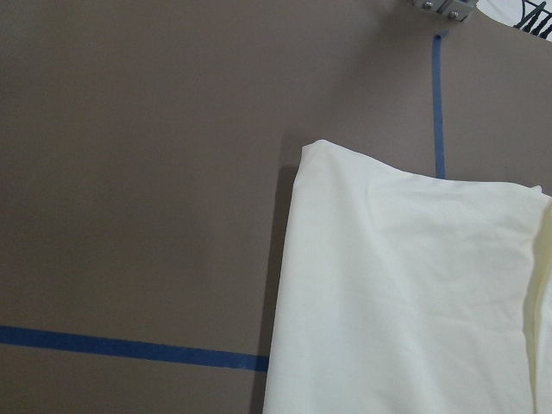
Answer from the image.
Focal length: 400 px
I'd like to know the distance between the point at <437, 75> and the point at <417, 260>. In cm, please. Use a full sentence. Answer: The direct distance between the point at <437, 75> and the point at <417, 260> works out to 20.6 cm.
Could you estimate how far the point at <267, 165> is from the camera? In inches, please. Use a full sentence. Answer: The estimated depth of the point at <267, 165> from the camera is 12.9 in.
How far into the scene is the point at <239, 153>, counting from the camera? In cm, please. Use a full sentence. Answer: Looking through the camera, the point at <239, 153> is about 32.2 cm away.
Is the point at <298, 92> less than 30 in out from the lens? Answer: yes
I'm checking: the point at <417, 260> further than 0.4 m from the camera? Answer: no
